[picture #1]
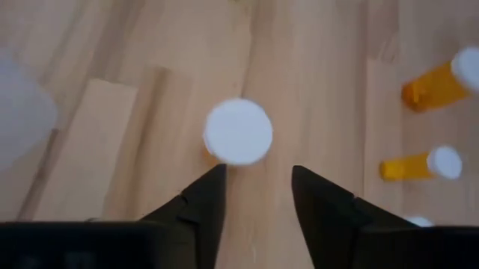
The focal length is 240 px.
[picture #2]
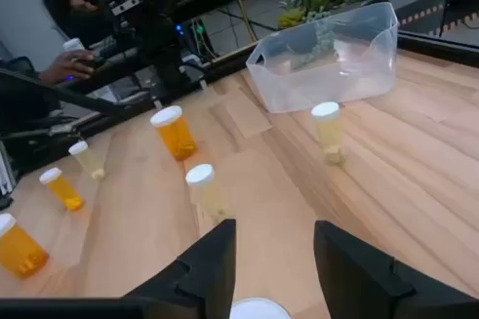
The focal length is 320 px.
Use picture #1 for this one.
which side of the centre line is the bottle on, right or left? right
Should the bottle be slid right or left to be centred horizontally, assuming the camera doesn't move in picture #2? left
